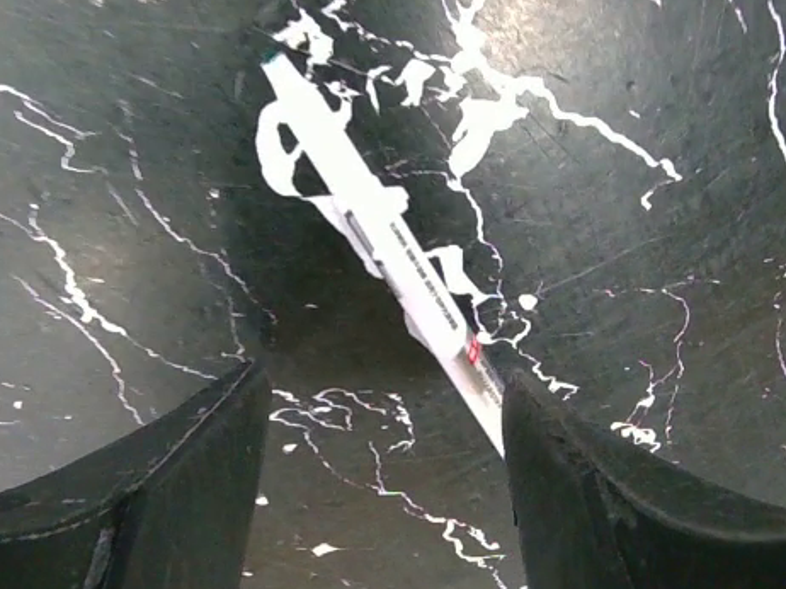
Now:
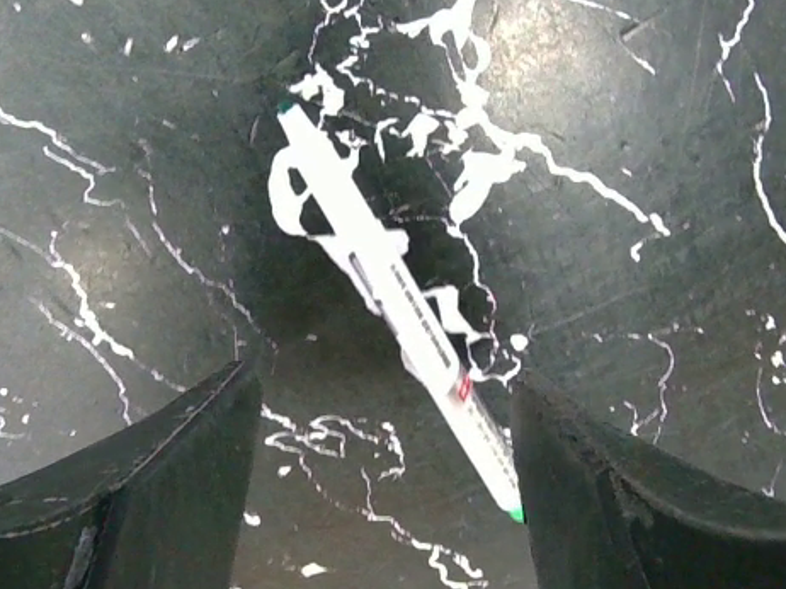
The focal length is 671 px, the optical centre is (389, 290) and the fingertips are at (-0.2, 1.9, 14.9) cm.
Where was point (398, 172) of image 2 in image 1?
[394, 124]
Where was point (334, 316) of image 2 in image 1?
[334, 281]
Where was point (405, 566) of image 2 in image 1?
[419, 541]
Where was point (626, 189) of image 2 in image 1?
[635, 133]
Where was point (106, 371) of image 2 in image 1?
[98, 351]
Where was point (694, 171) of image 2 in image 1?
[706, 110]
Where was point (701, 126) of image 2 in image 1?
[712, 61]
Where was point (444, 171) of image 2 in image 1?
[442, 120]
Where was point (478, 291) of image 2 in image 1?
[483, 249]
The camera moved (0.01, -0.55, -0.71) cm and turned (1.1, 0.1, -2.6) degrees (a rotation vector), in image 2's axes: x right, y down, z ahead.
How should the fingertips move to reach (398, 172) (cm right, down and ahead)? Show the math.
In image 1: (394, 124)
Lens distortion: small
Without the rotation = (394, 124) rotated by (-1.1, -0.1, 2.6) degrees = (400, 138)
Disparity in y = 138 - 172 = -34 px
Pixels from centre = 138 - 290 = -152 px
Depth = (focal length * move down - pixels from centre * move ahead) / disparity = (671 * (-0.55) - (-152) * (-0.71)) / (-34) = (-369.05 - 107.92) / (-34) = -476.97 / (-34) = 14.0 cm
Right of the camera = (x - centre x) * depth / focal length = (398 - 389) * 14.0 / 671 = 0.2 cm
Down from the camera = (y - centre y) * depth / focal length = (172 - 290) * 14.0 / 671 = -2.5 cm
From the fingertips = (right, down, depth) - fingertips = (0.2, -2.5, 14.0) - (-0.2, 1.9, 14.9) = (0.4, -4.4, -0.9) cm
Between the fingers? no
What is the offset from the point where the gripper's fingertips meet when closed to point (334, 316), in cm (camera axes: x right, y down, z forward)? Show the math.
In image 1: (334, 281)
Lens distortion: small
Without the rotation = (334, 281) rotated by (-1.1, -0.1, 2.6) degrees = (333, 291)
Disparity in y = 291 - 316 = -25 px
Pixels from centre = 291 - 290 = 1 px
Depth = (focal length * move down - pixels from centre * move ahead) / disparity = (671 * (-0.55) - 1 * (-0.71)) / (-25) = (-369.05 - (-0.71)) / (-25) = -368.34 / (-25) = 14.7 cm
Right of the camera = (x - centre x) * depth / focal length = (334 - 389) * 14.7 / 671 = -1.2 cm
Down from the camera = (y - centre y) * depth / focal length = (316 - 290) * 14.7 / 671 = 0.6 cm
From the fingertips = (right, down, depth) - fingertips = (-1.2, 0.6, 14.7) - (-0.2, 1.9, 14.9) = (-1.0, -1.3, -0.2) cm
Between the fingers? maybe
